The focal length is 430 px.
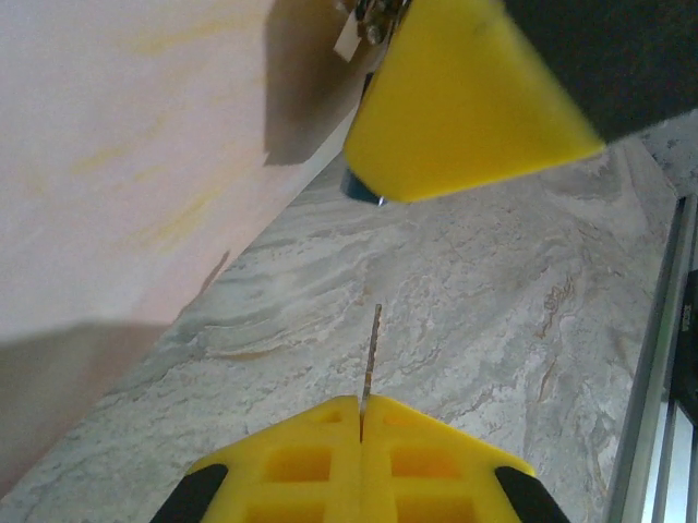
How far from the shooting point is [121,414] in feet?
0.409

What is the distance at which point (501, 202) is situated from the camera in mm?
293

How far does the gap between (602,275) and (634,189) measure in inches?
7.54

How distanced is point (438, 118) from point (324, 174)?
0.145 metres

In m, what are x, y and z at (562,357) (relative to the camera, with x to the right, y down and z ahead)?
(0.127, 0.058, 0.259)

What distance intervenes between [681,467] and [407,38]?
35.3 centimetres

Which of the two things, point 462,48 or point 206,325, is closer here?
point 462,48

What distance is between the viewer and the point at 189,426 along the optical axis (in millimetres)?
133

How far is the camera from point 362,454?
2.63 inches

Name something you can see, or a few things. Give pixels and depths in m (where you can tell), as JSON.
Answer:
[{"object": "key", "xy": [371, 347]}, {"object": "silvery clasp", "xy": [370, 16], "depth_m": 0.083}, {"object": "small blue-teal padlock", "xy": [359, 185], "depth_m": 0.088}, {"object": "aluminium rail", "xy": [654, 361], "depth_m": 0.327}]

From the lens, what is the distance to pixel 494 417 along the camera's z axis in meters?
0.208

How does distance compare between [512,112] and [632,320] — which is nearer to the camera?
[512,112]

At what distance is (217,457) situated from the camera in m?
0.067

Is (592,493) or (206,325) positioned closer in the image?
(206,325)

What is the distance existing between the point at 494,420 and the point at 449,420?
3.0 centimetres

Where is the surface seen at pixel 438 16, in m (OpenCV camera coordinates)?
(0.012, -0.034, 0.059)

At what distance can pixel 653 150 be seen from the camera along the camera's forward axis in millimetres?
604

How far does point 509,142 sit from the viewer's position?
0.067m
